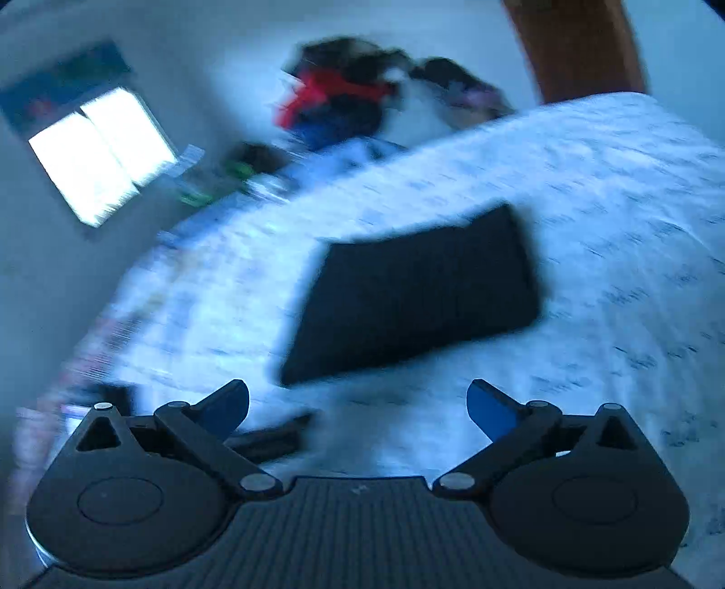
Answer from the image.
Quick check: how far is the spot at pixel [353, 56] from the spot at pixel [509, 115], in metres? Somewhere around 1.135 metres.
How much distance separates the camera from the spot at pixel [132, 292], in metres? Depth: 1.165 metres.
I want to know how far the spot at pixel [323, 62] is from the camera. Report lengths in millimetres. I'd estimate 1661 millimetres.
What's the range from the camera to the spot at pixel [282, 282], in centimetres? Approximately 55.6 centimetres.
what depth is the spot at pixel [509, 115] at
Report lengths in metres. 1.939 metres, roughly.
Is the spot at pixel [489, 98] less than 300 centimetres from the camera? yes
